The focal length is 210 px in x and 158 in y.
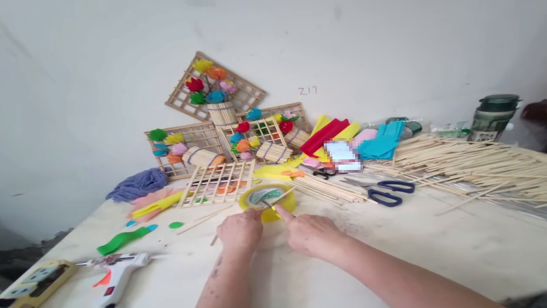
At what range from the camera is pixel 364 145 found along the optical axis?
2.099ft

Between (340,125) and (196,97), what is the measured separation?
473mm

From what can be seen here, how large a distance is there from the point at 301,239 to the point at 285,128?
0.498m

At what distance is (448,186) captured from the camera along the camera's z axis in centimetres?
40.5

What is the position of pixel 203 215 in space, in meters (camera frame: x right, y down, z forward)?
(-0.164, 0.195, 0.497)

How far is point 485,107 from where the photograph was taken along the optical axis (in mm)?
531

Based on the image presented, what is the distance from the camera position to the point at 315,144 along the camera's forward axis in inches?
25.50

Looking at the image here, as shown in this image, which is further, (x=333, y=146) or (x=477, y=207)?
(x=333, y=146)

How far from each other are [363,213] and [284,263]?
0.649 ft

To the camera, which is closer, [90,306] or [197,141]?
[90,306]

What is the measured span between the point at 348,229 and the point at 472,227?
0.669 feet

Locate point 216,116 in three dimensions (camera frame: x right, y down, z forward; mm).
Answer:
(-178, -153, 709)

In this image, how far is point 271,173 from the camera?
0.635 metres

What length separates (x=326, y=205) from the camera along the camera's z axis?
435 millimetres

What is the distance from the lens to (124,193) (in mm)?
668

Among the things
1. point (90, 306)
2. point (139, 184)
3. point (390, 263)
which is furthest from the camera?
point (139, 184)

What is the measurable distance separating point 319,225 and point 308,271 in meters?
0.101

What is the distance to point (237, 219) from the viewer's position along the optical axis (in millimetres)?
354

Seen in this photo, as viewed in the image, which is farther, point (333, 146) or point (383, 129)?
point (383, 129)

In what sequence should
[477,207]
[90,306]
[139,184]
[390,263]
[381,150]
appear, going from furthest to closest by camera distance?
1. [139,184]
2. [381,150]
3. [477,207]
4. [90,306]
5. [390,263]

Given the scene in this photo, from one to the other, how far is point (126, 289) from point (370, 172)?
58.9 cm

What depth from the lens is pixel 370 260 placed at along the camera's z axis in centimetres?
21.3

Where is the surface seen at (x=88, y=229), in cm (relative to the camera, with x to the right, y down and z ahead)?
(-47.8, 26.3, 56.8)
